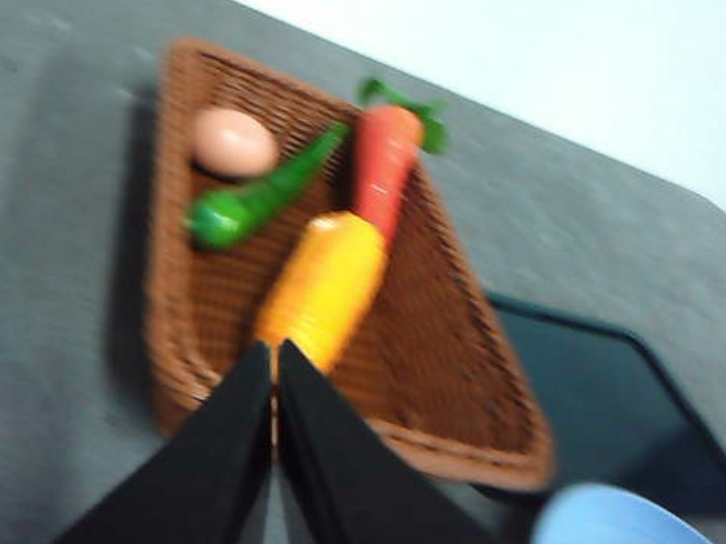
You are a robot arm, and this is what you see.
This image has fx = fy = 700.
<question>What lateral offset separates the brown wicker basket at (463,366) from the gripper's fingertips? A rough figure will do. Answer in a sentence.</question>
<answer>That's 10 cm right.</answer>
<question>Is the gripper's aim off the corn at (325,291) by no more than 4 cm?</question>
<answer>No.</answer>
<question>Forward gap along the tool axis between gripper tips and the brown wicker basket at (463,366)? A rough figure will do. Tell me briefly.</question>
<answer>Roughly 21 cm.</answer>
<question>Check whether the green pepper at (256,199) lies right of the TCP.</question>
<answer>No.</answer>
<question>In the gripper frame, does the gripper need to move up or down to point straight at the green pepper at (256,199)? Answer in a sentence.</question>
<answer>Go down.</answer>
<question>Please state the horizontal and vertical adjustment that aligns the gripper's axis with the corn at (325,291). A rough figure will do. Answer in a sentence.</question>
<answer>The gripper should go 2 cm right and 9 cm down.</answer>
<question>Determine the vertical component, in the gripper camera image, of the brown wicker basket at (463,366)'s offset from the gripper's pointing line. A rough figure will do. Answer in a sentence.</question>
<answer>Jog 14 cm down.</answer>
